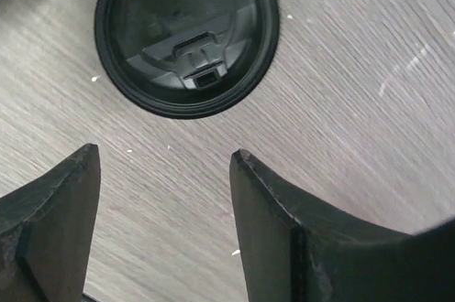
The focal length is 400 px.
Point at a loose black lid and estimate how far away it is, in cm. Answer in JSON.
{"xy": [184, 23], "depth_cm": 20.9}
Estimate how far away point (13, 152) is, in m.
0.232
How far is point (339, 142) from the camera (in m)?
0.253
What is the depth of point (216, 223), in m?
0.268
